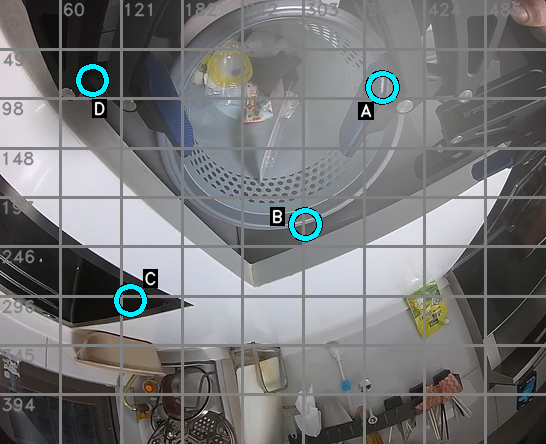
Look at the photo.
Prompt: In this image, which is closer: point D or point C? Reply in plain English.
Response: That would be point D.

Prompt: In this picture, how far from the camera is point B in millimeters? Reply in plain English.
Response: 329 mm, roughly.

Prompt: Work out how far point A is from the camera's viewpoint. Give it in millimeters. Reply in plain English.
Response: It's 64 mm away.

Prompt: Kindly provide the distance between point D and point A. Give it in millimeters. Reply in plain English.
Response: About 109 mm apart.

